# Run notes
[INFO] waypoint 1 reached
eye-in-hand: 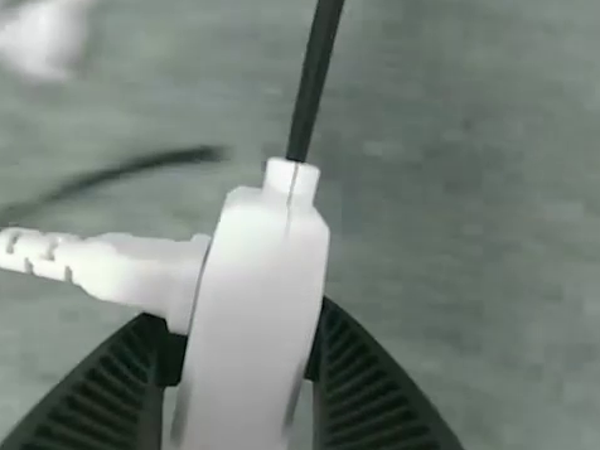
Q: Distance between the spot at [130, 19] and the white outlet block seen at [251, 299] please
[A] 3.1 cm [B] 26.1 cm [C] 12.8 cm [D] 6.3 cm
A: C
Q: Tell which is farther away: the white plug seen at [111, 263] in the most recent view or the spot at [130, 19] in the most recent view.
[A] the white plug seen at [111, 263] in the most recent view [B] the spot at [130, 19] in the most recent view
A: B
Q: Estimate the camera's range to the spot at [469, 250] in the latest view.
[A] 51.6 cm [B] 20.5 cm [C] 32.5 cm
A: B
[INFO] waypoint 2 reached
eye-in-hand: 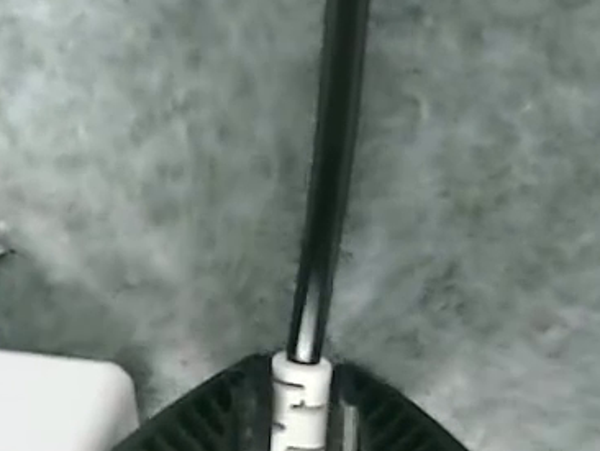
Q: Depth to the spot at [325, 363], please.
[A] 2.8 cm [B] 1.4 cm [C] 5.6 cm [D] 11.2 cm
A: D
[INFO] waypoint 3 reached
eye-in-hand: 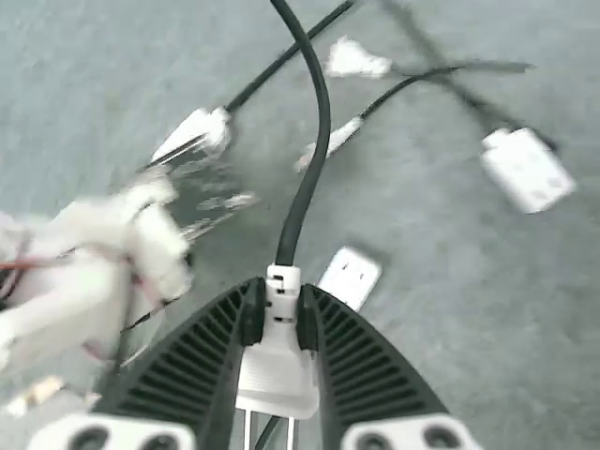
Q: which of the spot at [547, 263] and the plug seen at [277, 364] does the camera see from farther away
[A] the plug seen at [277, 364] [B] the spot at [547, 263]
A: B
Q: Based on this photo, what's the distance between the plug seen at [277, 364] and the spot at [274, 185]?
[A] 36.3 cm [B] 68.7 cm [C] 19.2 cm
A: C
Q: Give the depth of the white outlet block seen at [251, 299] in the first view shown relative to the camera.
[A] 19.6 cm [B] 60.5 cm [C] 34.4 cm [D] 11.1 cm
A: D
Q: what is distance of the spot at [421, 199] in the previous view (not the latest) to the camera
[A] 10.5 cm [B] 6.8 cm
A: A
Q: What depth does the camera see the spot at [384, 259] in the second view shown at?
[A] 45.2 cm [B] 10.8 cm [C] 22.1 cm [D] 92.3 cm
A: B
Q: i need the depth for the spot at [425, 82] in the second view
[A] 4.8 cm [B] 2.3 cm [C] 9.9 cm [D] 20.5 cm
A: C
